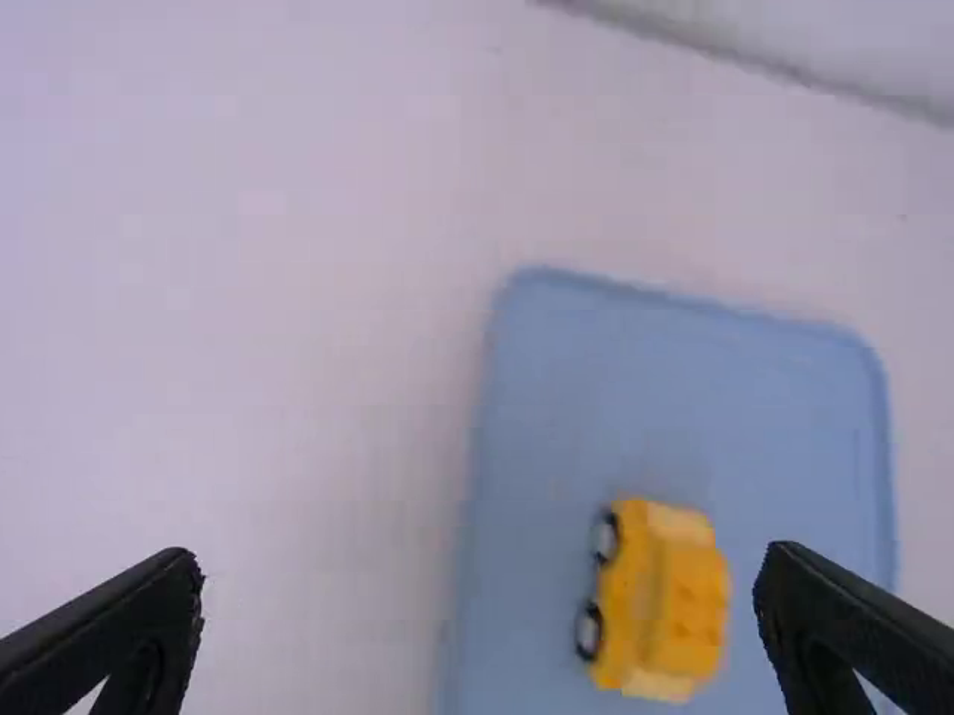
Give me the in-plane correction for aiming the gripper at the yellow taxi. Answer in centimetres. Answer in JSON. Positive means right and down.
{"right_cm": 8.6, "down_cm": 14.3}
Along the approach vector, what's the offset from the TCP to the yellow taxi in centimetres? Answer in JSON.
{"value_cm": 12.4}
In the photo, does the blue tray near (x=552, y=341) appear to the left of the hand? Answer in JSON.
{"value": false}
Quick check: fingertips to the blue tray, along the approach axis, how far in centimetres? Answer in JSON.
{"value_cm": 24.9}
